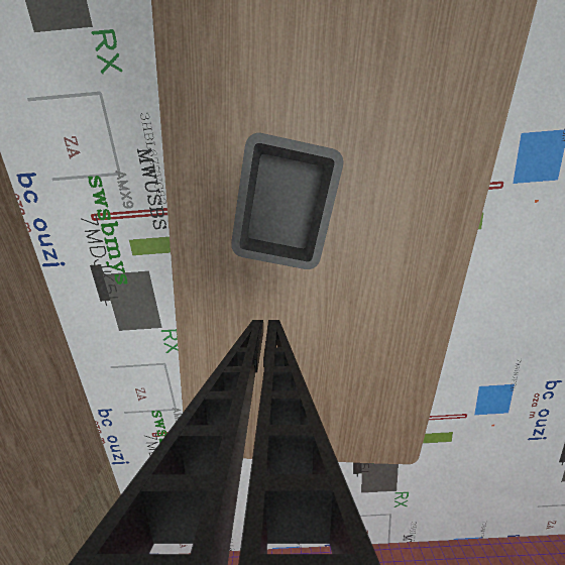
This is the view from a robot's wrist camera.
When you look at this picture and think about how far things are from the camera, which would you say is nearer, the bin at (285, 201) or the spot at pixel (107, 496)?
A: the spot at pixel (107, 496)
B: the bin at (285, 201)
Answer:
B
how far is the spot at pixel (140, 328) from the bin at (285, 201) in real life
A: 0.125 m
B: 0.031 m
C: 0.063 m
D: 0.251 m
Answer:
D
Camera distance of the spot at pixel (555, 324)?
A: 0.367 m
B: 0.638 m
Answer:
A
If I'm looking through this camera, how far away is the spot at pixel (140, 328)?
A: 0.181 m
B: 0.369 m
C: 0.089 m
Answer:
B
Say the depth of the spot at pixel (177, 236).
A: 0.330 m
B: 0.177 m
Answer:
A
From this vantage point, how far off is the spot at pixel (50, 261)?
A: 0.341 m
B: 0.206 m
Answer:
A
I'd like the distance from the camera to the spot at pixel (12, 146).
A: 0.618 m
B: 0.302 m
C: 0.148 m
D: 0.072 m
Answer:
B
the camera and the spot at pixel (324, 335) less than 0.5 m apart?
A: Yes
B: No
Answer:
A
